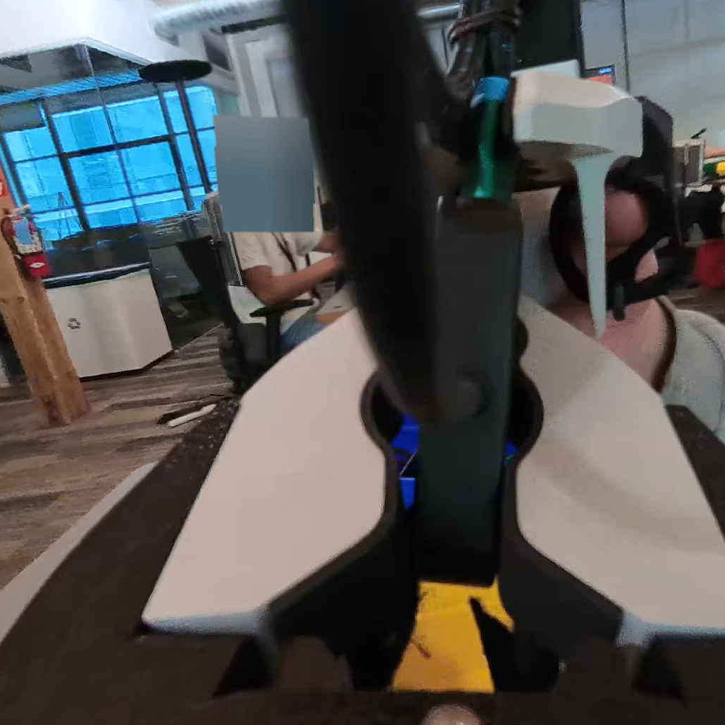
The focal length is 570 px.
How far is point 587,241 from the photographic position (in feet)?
0.417

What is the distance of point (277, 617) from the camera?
66 millimetres

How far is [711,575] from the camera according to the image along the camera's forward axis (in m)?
0.063

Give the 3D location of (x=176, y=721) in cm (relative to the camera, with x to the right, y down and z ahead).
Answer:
(-1.6, 3.2, 5.5)

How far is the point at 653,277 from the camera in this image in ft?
0.567

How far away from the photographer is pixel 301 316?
229.7 cm

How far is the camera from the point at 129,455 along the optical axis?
3032mm

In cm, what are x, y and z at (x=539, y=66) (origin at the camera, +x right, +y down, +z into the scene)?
(7.1, -11.7, 21.2)

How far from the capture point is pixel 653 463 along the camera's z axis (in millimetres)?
78

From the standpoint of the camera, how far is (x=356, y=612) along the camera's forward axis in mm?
73

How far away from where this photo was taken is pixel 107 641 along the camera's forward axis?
6.6cm

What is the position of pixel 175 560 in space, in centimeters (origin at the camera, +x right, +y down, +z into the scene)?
(-2.1, 2.4, 7.4)
